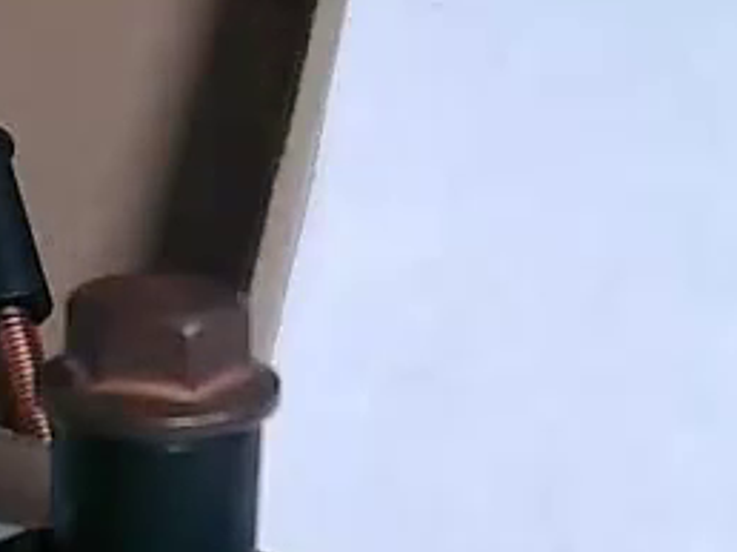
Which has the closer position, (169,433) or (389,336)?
(169,433)

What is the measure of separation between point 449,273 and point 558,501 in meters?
0.056

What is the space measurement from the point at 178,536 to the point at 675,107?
0.223m

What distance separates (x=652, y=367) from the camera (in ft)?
0.909

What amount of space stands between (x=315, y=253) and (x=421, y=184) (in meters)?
0.030

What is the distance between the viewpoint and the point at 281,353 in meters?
0.270

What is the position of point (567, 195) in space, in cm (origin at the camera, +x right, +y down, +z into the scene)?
(4.3, -1.7, 29.8)

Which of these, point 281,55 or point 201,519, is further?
point 281,55

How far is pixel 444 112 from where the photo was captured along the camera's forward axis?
0.307 meters

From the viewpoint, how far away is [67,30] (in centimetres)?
31.1

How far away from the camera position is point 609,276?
28.8 cm

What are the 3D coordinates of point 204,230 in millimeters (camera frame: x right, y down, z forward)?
(-36, -10, 285)

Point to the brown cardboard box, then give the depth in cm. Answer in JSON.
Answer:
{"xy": [327, 27], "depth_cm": 26.0}

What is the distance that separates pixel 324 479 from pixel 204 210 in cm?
7.0

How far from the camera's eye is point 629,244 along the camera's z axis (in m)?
0.292

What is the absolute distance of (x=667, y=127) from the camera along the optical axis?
31.0 centimetres

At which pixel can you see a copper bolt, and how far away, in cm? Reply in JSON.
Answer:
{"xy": [161, 381], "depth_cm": 11.4}

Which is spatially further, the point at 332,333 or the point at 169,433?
the point at 332,333

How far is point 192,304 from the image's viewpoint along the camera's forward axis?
0.116 metres
